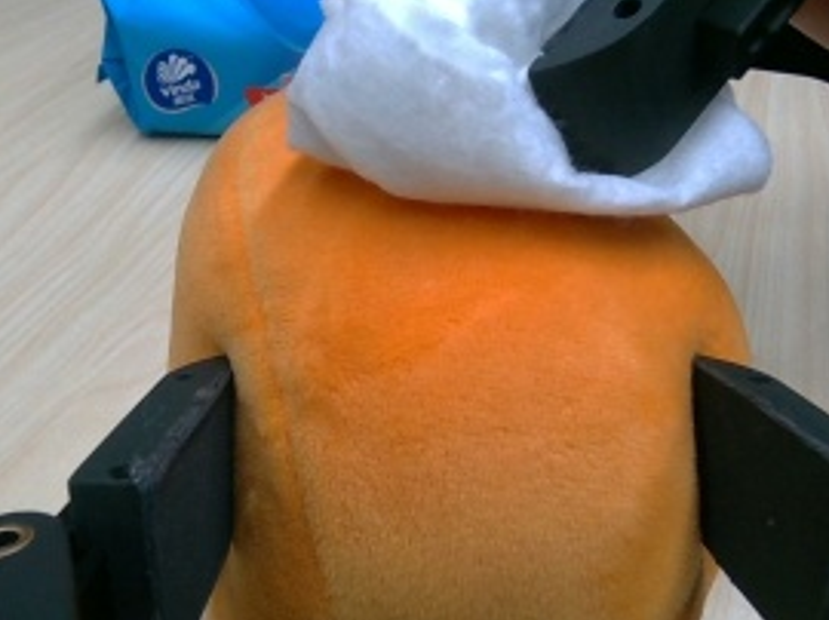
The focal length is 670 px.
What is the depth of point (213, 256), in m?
0.08
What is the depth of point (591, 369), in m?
0.07
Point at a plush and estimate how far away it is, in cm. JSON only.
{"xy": [468, 575], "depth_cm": 6.8}
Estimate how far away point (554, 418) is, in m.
0.07
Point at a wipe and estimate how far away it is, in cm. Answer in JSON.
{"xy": [419, 115], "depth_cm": 7.6}
